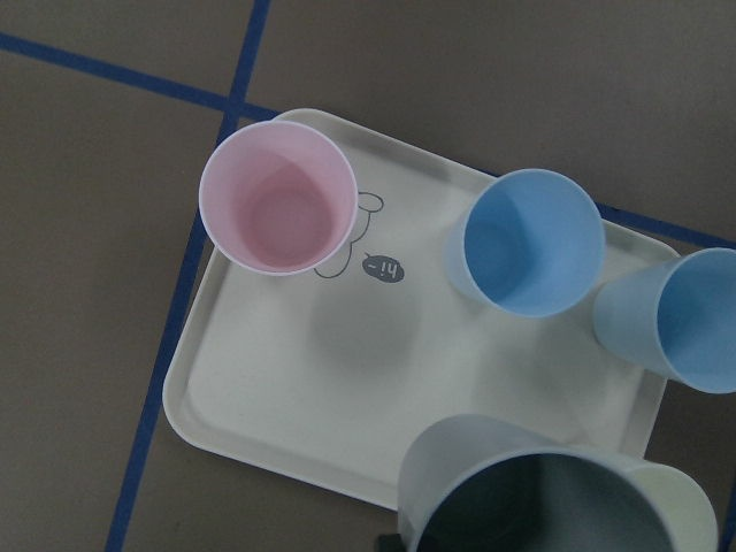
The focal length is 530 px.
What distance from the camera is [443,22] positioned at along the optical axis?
1.193 feet

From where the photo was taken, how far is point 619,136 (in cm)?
37.4

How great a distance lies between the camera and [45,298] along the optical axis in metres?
0.330

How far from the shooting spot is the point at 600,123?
37.3 centimetres

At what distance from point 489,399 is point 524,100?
8.07 inches

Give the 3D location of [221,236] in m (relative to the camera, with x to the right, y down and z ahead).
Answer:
(-0.077, -0.022, 0.278)

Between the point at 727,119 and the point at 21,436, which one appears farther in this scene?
the point at 727,119

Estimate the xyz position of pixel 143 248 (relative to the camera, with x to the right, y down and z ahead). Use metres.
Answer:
(-0.142, -0.019, 0.337)

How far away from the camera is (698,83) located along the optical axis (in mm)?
382

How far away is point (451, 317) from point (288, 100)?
17.9 centimetres

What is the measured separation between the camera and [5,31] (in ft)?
1.093

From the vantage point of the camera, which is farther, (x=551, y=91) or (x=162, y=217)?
(x=551, y=91)

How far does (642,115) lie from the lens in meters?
0.376

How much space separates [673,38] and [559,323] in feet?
0.730

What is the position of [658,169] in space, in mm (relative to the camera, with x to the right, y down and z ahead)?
(204, -77, 376)

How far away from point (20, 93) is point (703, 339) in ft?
1.478

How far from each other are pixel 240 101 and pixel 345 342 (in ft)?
0.558

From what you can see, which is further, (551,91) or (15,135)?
(551,91)

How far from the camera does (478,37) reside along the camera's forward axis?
36.6 cm

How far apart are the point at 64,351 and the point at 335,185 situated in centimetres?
19.6

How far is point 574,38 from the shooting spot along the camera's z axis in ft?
1.224
